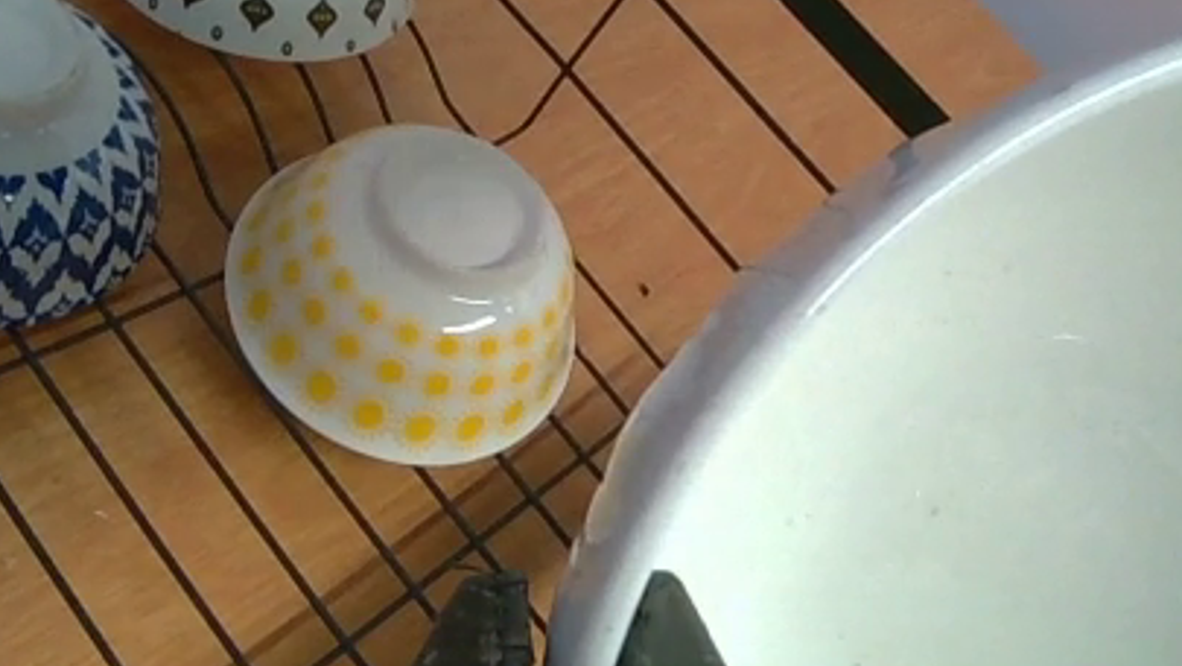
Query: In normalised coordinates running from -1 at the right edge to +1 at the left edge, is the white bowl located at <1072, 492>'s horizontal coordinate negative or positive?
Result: negative
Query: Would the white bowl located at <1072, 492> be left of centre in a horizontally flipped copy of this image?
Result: yes
